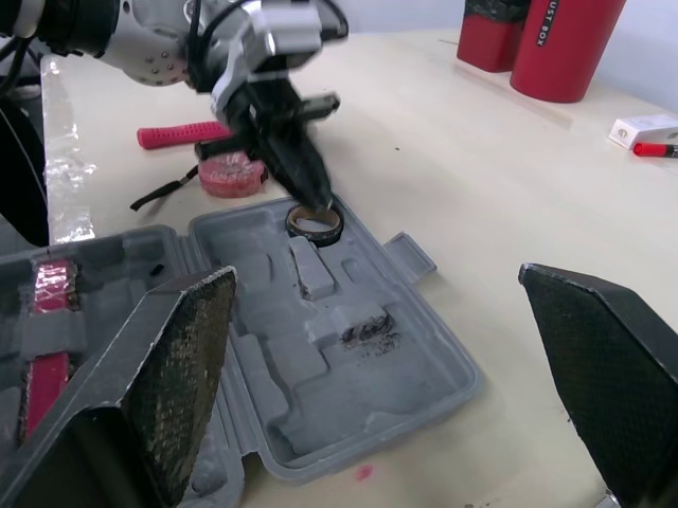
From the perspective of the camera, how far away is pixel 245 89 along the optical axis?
0.932ft

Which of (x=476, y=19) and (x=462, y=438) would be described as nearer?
(x=462, y=438)

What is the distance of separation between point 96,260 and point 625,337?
0.974 feet

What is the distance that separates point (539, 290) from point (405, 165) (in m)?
0.329

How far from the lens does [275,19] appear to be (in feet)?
0.799

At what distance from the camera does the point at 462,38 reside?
653 millimetres

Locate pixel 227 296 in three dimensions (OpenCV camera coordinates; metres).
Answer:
(-0.025, 0.011, 0.094)

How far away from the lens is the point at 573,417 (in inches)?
3.18

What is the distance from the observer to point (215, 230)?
30.2 centimetres

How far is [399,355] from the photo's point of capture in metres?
0.236

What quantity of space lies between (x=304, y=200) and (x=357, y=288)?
0.074 metres

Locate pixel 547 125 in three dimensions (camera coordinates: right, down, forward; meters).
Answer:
(0.261, -0.157, 0.508)

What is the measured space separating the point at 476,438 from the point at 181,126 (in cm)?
39.3

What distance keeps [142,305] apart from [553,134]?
0.533m

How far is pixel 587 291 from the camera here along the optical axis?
0.243ft

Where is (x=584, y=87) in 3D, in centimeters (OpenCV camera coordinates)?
(32.9, -21.8, 54.1)

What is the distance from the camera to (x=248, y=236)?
30.4 centimetres

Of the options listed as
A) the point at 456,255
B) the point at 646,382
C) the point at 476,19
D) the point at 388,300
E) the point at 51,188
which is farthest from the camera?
the point at 476,19

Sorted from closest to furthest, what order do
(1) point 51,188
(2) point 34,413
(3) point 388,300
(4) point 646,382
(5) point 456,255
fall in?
(4) point 646,382 → (2) point 34,413 → (3) point 388,300 → (5) point 456,255 → (1) point 51,188

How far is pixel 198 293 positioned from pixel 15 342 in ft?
0.723

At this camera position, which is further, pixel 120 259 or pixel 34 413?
pixel 120 259

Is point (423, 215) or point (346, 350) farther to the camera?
point (423, 215)

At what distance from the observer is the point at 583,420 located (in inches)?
3.05
